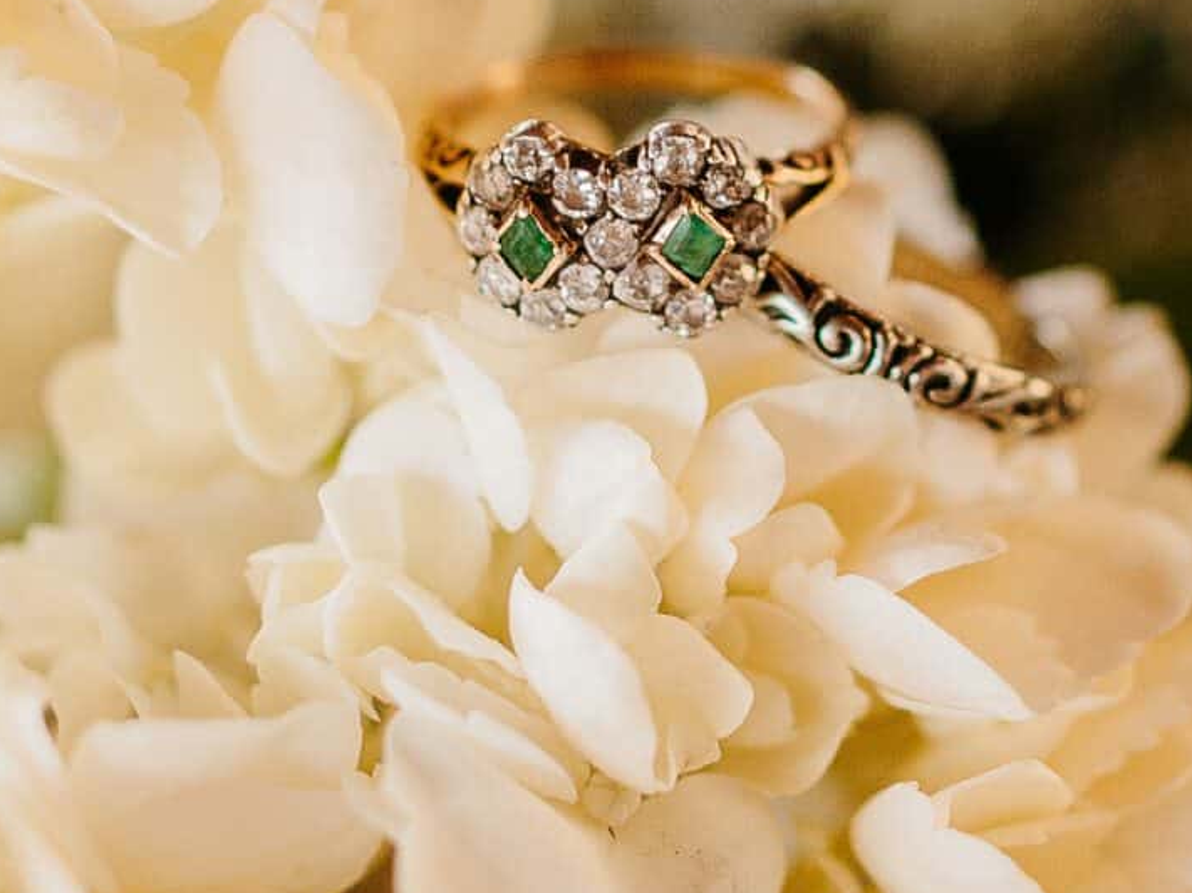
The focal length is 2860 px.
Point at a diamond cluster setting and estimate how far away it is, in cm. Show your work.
Position in the image: (619, 225)
Endpoints: (453, 221), (780, 228)
Span in the image = √((780 - 453)² + (228 - 221)²) = 327 px
Real span ≈ 1.6 cm
Depth = focal length × real span / span in the image = 2860 × 1.6 / 327 = 14.0 cm
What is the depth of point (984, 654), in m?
0.127
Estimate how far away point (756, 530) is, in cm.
12.7
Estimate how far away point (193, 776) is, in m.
0.117
